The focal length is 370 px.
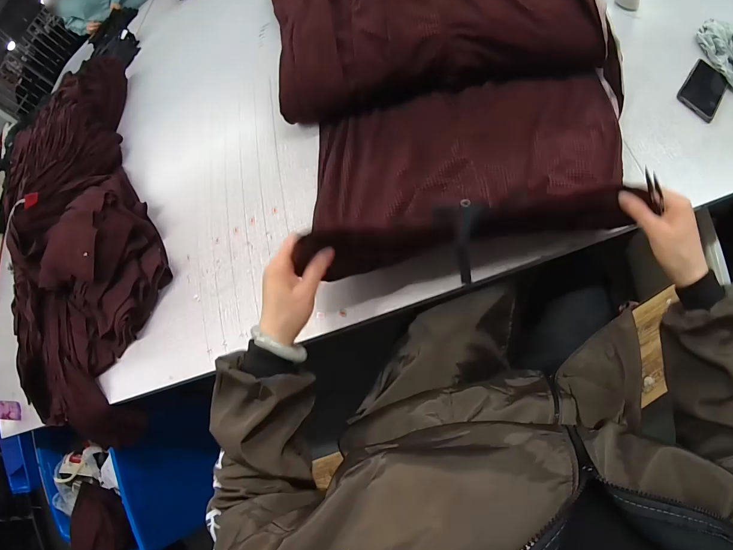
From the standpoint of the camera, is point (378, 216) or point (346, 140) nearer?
point (378, 216)

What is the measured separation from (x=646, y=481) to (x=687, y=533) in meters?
0.057

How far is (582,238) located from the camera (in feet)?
1.266

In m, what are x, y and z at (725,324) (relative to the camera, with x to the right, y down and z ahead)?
(0.332, 0.044, 0.219)

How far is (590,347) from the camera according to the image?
1.469ft

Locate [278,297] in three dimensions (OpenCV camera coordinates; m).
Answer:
(-0.094, 0.023, 0.386)

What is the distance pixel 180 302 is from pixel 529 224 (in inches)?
22.68

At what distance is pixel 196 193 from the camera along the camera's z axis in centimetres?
66.8

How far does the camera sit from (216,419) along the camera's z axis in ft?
1.261

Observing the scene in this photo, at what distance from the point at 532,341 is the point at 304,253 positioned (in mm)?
366

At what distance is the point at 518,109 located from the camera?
463mm

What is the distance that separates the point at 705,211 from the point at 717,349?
48.4 centimetres

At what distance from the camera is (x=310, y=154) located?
585mm

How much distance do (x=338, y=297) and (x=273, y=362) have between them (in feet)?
0.440

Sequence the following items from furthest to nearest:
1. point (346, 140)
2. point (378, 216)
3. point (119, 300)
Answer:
point (119, 300)
point (346, 140)
point (378, 216)

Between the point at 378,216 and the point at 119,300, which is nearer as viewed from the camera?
the point at 378,216

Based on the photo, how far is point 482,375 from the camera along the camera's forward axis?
18.06 inches

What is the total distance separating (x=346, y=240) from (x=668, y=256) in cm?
33.1

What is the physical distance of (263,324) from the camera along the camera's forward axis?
1.279 ft

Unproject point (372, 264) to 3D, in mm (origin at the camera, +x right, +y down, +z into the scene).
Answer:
(6, -11, 415)

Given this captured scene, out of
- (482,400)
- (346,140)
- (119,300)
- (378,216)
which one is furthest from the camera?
(119,300)

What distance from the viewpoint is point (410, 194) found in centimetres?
47.0
